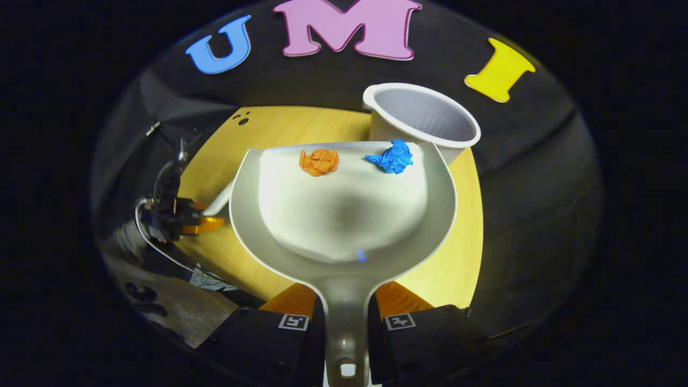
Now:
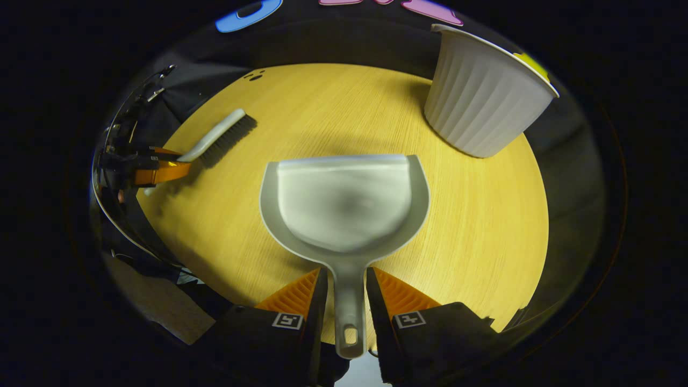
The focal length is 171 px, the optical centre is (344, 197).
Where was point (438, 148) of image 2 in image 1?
hidden
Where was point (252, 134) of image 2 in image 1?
hidden
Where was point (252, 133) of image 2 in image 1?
hidden
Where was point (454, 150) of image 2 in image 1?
hidden
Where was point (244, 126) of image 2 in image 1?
hidden
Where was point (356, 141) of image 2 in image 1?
hidden
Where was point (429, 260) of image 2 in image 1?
hidden
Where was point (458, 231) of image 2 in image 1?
hidden
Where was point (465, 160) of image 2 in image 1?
hidden
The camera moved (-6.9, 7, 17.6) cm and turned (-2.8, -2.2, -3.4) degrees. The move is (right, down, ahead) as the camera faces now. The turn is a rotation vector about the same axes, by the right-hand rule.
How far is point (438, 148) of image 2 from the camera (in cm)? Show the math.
In image 1: hidden, so can't triangulate
Depth by eye ≈ 25.7 cm
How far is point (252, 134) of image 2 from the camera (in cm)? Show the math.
In image 1: hidden, so can't triangulate
Depth by eye ≈ 28.3 cm
